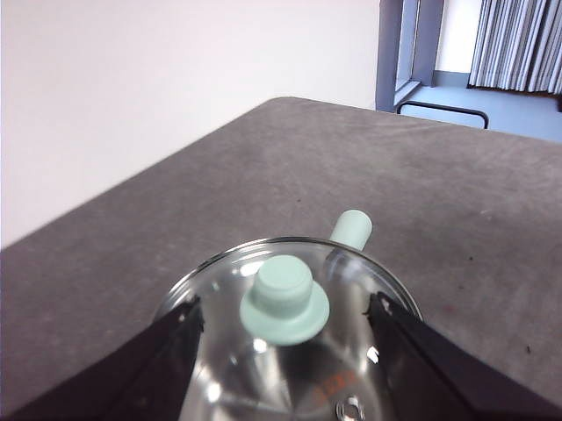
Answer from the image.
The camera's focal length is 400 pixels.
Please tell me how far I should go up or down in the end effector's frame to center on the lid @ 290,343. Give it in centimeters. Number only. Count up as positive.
-6.5
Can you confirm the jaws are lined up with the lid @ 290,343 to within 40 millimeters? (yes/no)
No.
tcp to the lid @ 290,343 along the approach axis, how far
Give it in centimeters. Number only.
6.4
